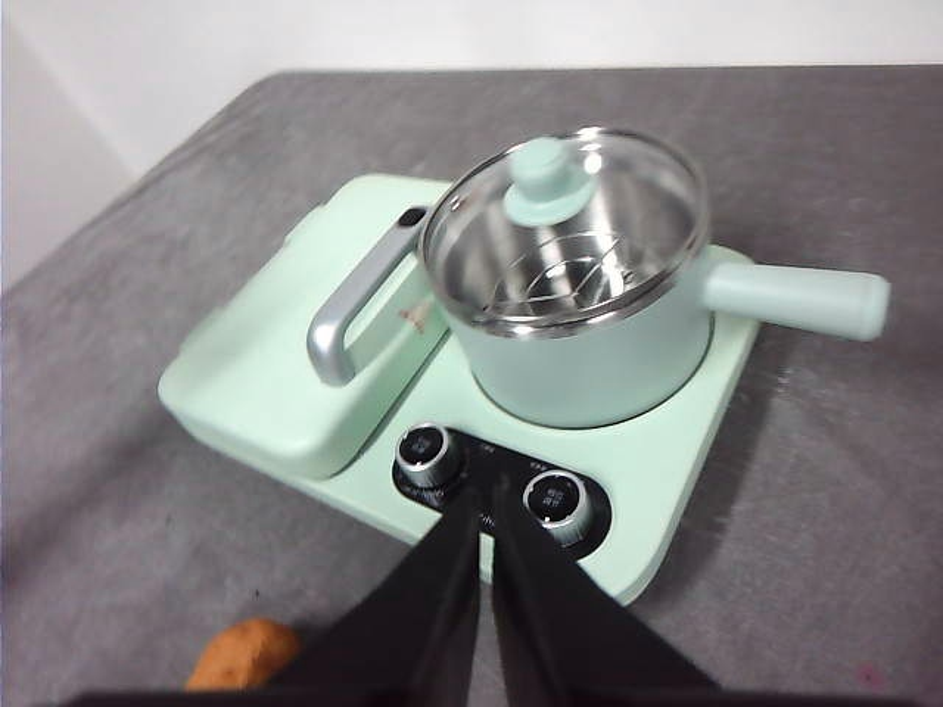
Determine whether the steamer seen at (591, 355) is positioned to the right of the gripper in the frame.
Yes.
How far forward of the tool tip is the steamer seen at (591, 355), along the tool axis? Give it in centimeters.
20.1 cm forward.
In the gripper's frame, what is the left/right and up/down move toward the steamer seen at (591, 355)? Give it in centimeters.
5.3 cm right; 4.9 cm down.
